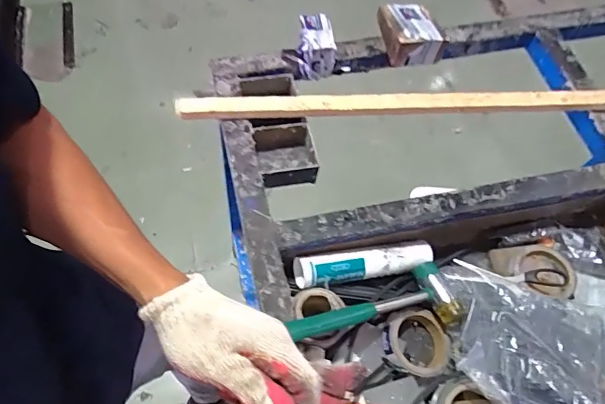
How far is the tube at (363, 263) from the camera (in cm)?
69.5
